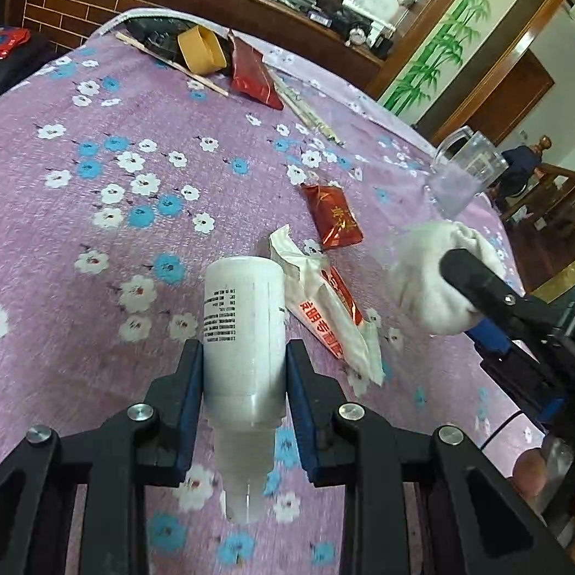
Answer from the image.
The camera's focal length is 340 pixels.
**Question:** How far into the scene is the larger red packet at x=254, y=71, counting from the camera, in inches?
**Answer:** 16.4 in.

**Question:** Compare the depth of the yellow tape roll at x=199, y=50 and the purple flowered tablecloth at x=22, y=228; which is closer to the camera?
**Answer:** The purple flowered tablecloth.

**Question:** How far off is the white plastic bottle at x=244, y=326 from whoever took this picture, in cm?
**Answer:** 10.8 cm.

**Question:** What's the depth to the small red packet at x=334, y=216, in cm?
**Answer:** 29.6 cm.

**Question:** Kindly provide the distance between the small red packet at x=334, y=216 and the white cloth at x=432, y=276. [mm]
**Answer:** 160 mm.

